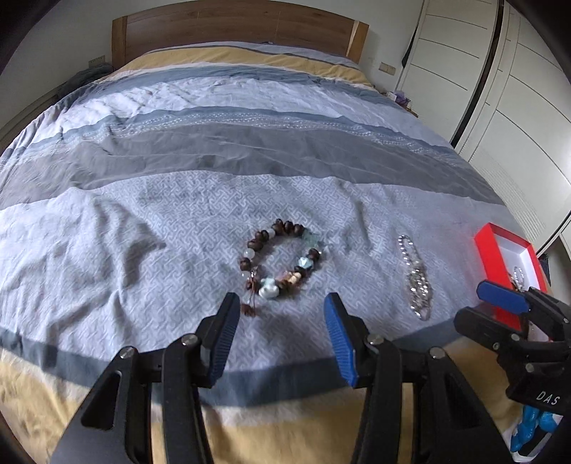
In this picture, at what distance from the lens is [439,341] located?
140mm

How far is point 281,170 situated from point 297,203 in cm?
5.1

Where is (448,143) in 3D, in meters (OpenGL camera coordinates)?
(0.620, 0.362, -0.582)

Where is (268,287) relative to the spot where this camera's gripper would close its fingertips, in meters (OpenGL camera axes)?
(-0.010, 0.002, -0.017)

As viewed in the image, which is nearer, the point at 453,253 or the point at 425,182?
the point at 453,253

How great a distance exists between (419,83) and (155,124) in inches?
76.48

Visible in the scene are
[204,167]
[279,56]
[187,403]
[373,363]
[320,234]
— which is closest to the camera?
[187,403]

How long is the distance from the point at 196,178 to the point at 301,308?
0.156 metres

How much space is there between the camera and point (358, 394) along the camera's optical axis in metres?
0.113

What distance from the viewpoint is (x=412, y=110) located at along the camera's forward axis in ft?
4.459

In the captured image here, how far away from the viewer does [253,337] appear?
128 millimetres

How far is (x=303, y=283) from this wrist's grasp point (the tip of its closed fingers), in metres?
0.033

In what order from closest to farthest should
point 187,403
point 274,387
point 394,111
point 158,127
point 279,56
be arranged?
1. point 187,403
2. point 274,387
3. point 158,127
4. point 394,111
5. point 279,56

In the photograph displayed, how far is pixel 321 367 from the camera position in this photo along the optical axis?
122 mm

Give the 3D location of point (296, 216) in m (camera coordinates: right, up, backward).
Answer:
(0.012, 0.022, -0.198)

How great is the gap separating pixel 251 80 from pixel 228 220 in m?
0.629

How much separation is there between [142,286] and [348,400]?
6.32 inches

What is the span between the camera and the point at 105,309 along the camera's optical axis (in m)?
0.111

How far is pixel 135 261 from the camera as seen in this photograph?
0.457 ft

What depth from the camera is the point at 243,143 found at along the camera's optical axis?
0.879 feet

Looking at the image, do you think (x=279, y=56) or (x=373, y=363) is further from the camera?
(x=279, y=56)

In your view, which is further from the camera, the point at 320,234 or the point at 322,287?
the point at 320,234

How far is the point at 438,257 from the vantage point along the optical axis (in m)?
0.198

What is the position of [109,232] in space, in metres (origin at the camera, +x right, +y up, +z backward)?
(-0.149, 0.007, -0.146)

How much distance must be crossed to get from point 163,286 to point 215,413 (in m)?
0.091

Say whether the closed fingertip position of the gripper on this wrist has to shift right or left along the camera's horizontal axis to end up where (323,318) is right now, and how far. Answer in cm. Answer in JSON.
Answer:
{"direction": "right", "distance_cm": 2.9}

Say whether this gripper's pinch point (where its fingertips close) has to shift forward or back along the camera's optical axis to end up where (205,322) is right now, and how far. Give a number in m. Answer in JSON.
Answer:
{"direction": "back", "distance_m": 0.042}
